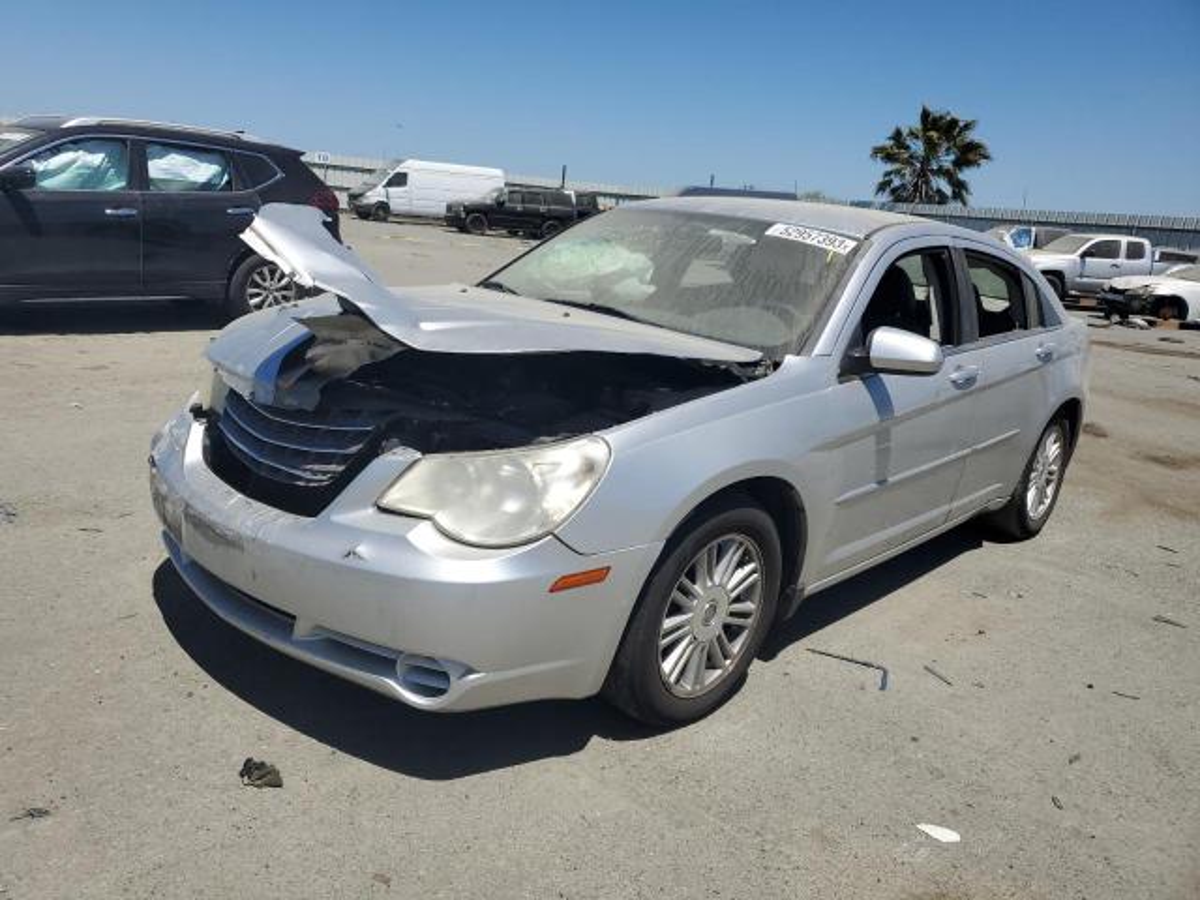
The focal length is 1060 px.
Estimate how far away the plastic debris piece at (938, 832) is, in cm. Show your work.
Endpoints: (916, 825), (961, 840)
True size ≈ 13.3 cm
Size in pixels = √((961 − 916)² + (840 − 825)²) = 47 px
Distance from the camera = focal length × true size / size in pixels = 1060 × 13.3 / 47 = 300.0 cm
